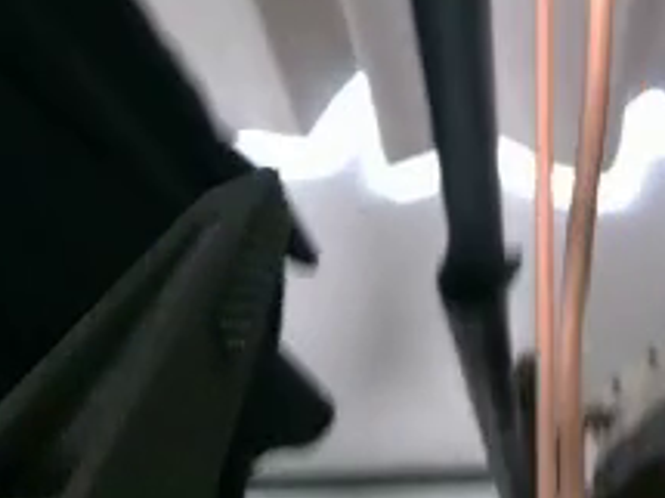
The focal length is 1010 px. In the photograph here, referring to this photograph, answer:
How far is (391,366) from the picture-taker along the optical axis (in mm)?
1141

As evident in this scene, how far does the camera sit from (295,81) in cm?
110.8

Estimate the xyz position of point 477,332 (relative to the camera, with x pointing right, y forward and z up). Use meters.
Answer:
(0.060, 0.413, -0.035)

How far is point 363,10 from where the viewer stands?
3.280ft

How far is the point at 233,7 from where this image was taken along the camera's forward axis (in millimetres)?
1001

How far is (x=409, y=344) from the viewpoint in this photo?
1146 millimetres

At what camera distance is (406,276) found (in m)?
1.173

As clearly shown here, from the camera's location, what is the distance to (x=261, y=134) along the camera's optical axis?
1206 mm

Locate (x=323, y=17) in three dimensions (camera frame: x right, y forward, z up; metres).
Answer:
(-0.007, 1.021, 0.232)

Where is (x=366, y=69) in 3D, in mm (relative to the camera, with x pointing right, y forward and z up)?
(39, 1090, 193)

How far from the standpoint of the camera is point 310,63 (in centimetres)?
109.0

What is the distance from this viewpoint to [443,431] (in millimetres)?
1103
